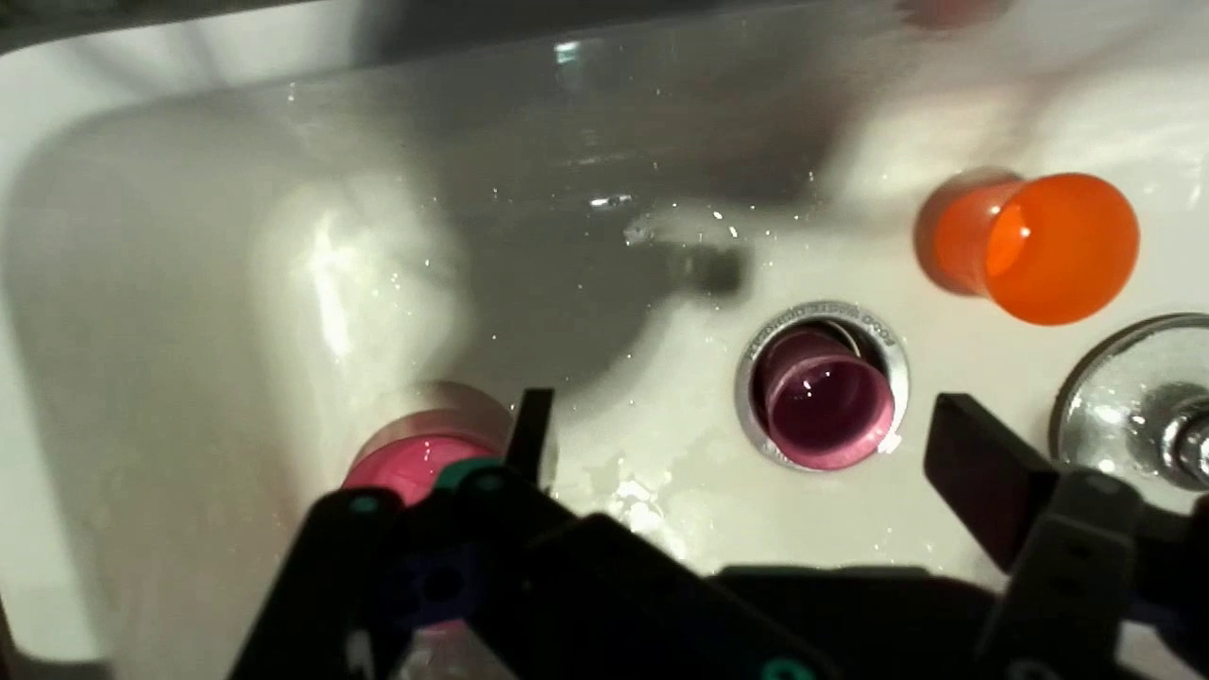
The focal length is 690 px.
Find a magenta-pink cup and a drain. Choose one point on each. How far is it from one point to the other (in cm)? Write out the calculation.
Magenta-pink cup: at (828, 399), depth ≈ 43.9 cm
Drain: at (825, 327), depth ≈ 44.0 cm
Gap across the image ≈ 4.6 cm
Depth gap = 44.0 - 43.9 = 0.1 cm
Total distance = √(gap across the image² + depth gap²) = √(4.6² + 0.1²) = 4.6 cm
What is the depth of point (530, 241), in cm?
42.4
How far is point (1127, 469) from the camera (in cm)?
44.5
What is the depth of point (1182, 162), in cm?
41.7
